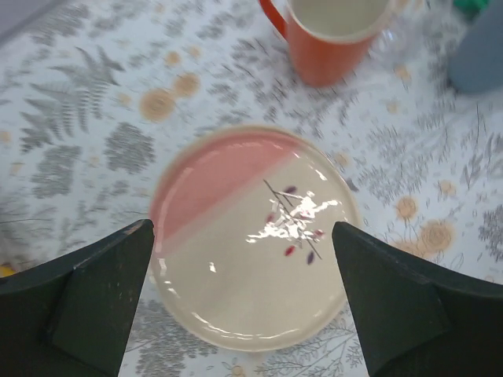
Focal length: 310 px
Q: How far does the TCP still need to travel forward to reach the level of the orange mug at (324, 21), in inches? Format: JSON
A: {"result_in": 7.9}
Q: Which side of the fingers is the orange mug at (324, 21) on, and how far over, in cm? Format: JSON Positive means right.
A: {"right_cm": 6.9}
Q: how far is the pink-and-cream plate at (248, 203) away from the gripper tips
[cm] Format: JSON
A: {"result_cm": 15.3}
